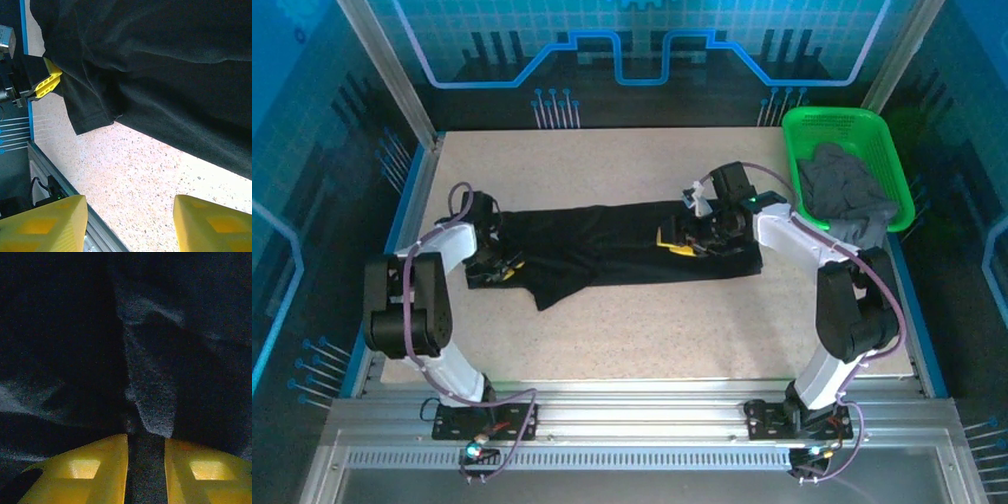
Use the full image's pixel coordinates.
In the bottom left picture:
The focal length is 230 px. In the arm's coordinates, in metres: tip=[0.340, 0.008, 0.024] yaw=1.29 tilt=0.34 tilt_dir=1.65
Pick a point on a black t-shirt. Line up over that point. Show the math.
Black t-shirt: at (220, 338)
Where the gripper would land: (144, 443)
Offset right in the picture ≈ 0.030 m
Offset up in the picture ≈ 0.042 m
Picture right, in the arm's axes = (cos(yaw), sin(yaw)) = (cos(1.29), sin(1.29)) = (0.277, 0.961)
Picture up, in the arm's axes = (-sin(yaw), cos(yaw)) = (-0.961, 0.277)
Move = offset right · picture right + offset up · picture up = 0.030 · (0.277, 0.961) + 0.042 · (-0.961, 0.277) = (-0.032, 0.040) m
New position = tip + move = (0.340, 0.008) + (-0.032, 0.040) = (0.308, 0.048) m
Distance to move = √((-0.032)² + 0.040²) = 0.051 m
Already lined up (within 0.02 m)? 0.051 ≥ 0.02, so no
